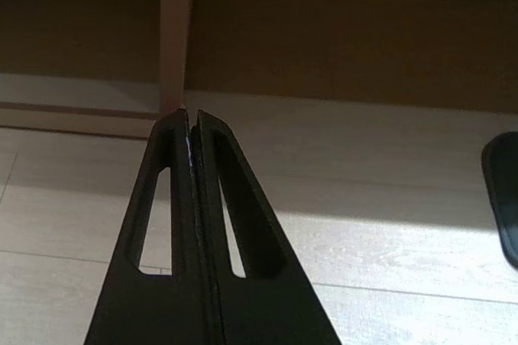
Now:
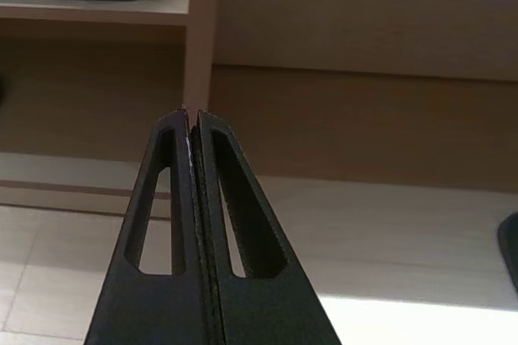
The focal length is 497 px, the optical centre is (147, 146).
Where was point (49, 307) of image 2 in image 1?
[29, 226]
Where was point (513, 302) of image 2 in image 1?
[488, 221]
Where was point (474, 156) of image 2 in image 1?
[468, 75]
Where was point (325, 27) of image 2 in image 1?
out of view
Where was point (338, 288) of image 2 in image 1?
[317, 208]
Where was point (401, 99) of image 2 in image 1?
[399, 14]
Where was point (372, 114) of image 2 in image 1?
[367, 30]
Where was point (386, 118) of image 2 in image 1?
[381, 34]
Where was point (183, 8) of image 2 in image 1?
out of view
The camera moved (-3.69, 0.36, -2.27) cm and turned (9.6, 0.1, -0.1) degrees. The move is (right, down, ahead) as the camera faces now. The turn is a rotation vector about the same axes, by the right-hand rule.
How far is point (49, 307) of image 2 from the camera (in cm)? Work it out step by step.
Match in image 1: (29, 226)
Lens distortion: small
With the camera's turn undone = (29, 226) rotated by (-9.6, -0.1, 0.1) degrees = (23, 314)
Parallax in x = 23 - 49 = -26 px
Pixels from centre = 23 - 147 = -124 px
Depth = (focal length · move right - pixels from centre · move ahead) / parallax = (497 · (-3.69) - (-124) · (-2.27)) / (-26) = (-1833.93 - 281.48) / (-26) = -2115.41 / (-26) = 81.4 cm
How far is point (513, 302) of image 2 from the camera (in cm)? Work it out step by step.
Match in image 1: (488, 221)
Lens distortion: small
With the camera's turn undone = (488, 221) rotated by (-9.6, -0.1, 0.1) degrees = (500, 310)
Parallax in x = 500 - 513 = -13 px
Pixels from centre = 500 - 147 = 353 px
Depth = (focal length · move right - pixels from centre · move ahead) / parallax = (497 · (-3.69) - 353 · (-2.27)) / (-13) = (-1833.93 - (-801.31)) / (-13) = -1032.62 / (-13) = 79.4 cm
